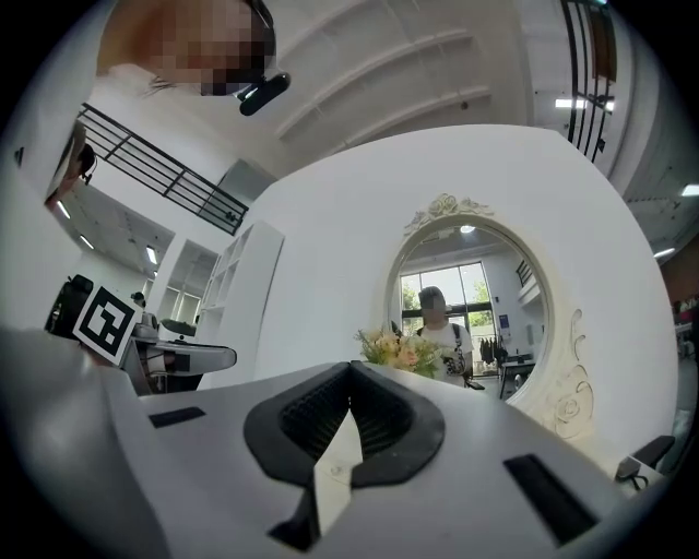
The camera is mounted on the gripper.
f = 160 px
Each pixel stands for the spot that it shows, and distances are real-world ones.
Prompt: How much distance lies between the point at (462, 262) and the point at (369, 216), point to point?
Response: 46.8 centimetres

Prompt: Is it the case that the point at (309, 193) is closer to the camera than the point at (462, 262)?
Response: no

Prompt: Depth comparison between the point at (369, 216) and the point at (250, 174): which is farther?
Response: the point at (250, 174)

Prompt: Estimate how far the point at (250, 174) lies from the point at (267, 324) in the physical scene.
Response: 459.2 centimetres

Prompt: The point at (306, 142) or the point at (267, 324), which one's closer?
Response: the point at (267, 324)

Prompt: Given 200 centimetres, is the point at (348, 187) nearer the camera than that?
Response: yes

